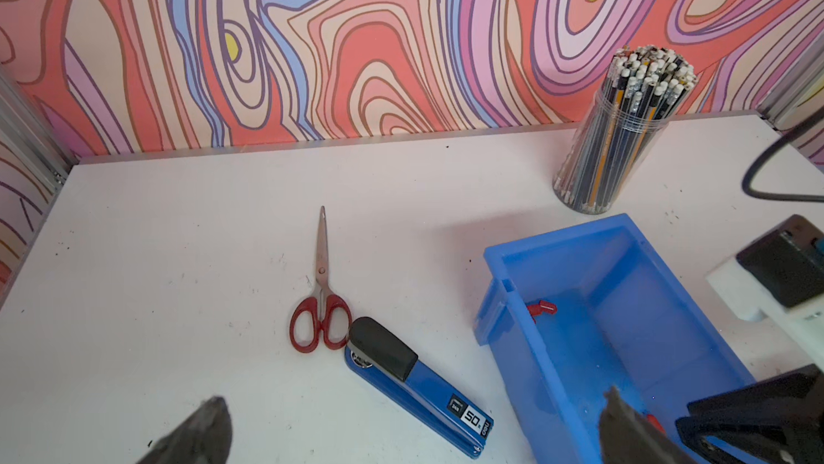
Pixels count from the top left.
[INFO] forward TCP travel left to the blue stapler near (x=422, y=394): 15.2cm
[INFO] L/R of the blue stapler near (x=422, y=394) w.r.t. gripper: right
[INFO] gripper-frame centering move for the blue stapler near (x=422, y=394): 1.1cm to the right, then 18.6cm down
